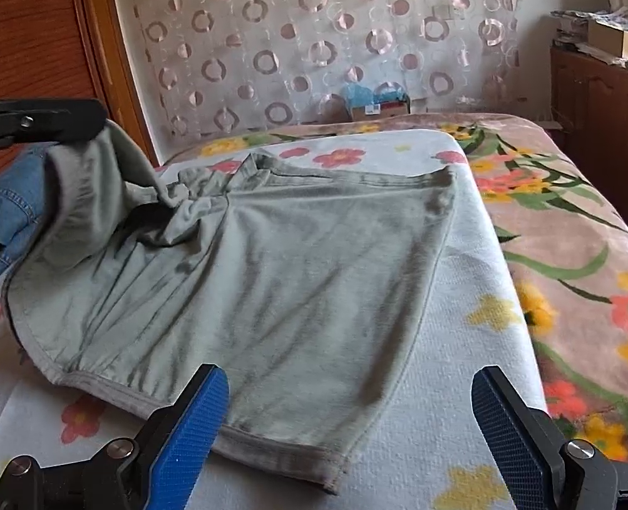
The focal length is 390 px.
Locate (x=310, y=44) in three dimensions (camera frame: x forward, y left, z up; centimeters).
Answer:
(188.8, 4.2, 112.7)

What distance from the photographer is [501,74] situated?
5.804 ft

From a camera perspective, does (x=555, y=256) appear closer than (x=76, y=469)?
No

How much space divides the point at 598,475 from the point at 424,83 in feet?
7.01

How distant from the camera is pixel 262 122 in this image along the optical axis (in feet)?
7.14

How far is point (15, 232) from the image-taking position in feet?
0.45

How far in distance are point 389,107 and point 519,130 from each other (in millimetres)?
775

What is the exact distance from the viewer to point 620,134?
1.16 metres

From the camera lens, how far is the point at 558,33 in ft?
5.07

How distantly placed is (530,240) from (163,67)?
2.26 m

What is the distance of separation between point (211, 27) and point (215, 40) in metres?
0.09

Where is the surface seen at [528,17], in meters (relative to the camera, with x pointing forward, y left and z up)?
(1.571, -1.097, 1.295)

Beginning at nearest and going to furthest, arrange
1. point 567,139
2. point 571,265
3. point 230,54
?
point 571,265, point 567,139, point 230,54

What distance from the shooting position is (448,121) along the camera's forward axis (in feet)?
4.22

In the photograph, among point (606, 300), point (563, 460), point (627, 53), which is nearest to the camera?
point (563, 460)

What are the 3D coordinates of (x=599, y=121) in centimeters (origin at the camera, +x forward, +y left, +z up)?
(129.9, -122.2, 60.8)

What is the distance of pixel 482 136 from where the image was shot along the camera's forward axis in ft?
3.71

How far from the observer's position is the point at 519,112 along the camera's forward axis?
186.2 cm

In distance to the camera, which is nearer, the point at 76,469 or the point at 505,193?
the point at 76,469

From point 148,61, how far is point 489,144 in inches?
79.88

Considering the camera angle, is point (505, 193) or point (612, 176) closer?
point (505, 193)

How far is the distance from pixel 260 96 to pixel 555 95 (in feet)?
5.39

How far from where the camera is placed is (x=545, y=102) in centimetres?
180.6
